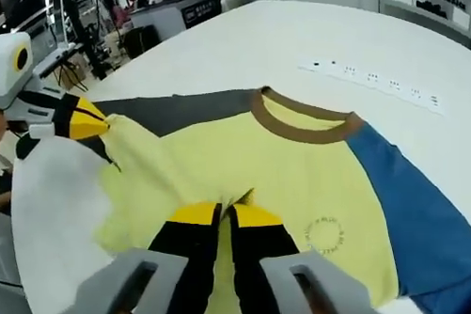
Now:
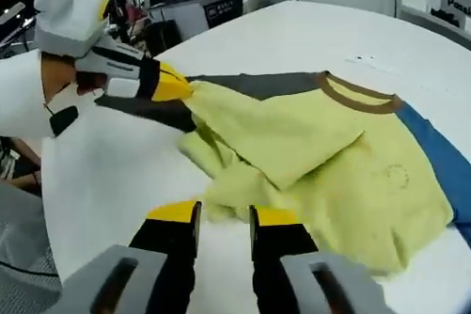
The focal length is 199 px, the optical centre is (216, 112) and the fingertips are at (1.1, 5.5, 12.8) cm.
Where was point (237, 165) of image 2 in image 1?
[132, 207]
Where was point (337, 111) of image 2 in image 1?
[266, 143]
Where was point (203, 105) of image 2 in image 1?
[115, 141]
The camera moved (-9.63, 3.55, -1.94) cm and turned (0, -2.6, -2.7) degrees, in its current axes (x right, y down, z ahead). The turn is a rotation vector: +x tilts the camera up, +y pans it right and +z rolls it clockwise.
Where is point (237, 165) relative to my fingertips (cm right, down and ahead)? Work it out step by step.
Match in image 1: (132, 207)
Lens distortion: too large to triangulate
Estimated depth ≈ 18.1 cm
Right of the camera ≈ 1.9 cm
Down from the camera ≈ 5.0 cm
From the fingertips = (right, down, depth) - fingertips = (1.9, 5.0, 18.1) - (1.1, 5.5, 12.8) = (0.8, -0.5, 5.3) cm
Would closing now pinch that exact spot? no
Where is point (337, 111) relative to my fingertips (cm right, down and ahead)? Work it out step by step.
Match in image 1: (266, 143)
Lens distortion: too large to triangulate
Estimated depth ≈ 22.0 cm
Right of the camera ≈ 15.4 cm
Down from the camera ≈ -0.2 cm
From the fingertips = (right, down, depth) - fingertips = (15.4, -0.2, 22.0) - (1.1, 5.5, 12.8) = (14.3, -5.7, 9.2) cm
Would closing now pinch that exact spot? no
